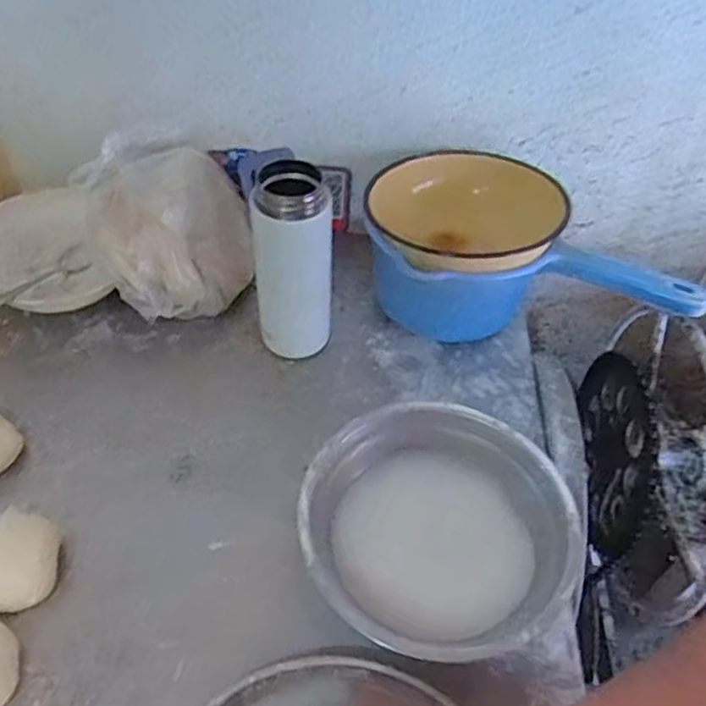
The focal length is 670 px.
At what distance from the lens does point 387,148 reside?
69.4 centimetres

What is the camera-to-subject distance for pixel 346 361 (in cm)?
64.1

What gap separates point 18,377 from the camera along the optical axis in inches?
23.87

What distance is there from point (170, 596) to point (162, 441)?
5.40 inches

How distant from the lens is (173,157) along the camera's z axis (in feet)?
1.985

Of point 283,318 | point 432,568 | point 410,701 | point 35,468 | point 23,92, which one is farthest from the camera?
point 23,92

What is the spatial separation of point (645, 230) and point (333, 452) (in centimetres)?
48.3

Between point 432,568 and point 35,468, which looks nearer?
point 432,568

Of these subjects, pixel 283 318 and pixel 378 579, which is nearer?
pixel 378 579

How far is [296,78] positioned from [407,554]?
1.476ft

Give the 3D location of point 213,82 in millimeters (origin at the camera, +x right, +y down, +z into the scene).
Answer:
(-135, -263, 649)

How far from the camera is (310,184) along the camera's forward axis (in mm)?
537

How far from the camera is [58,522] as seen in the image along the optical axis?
0.510 m

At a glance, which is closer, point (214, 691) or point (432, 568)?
point (214, 691)

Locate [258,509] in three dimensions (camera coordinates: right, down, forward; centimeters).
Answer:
(-7.5, 12.5, 53.3)

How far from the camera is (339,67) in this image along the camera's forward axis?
2.073ft

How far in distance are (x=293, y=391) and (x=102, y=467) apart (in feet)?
0.573

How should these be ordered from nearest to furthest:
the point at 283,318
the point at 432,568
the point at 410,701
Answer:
1. the point at 410,701
2. the point at 432,568
3. the point at 283,318

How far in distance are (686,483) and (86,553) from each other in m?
0.544

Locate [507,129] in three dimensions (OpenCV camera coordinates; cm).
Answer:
(15.6, -22.6, 67.5)

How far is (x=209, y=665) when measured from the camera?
0.452 meters

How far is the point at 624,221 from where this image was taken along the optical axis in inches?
29.61

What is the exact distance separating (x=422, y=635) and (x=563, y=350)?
0.558 m
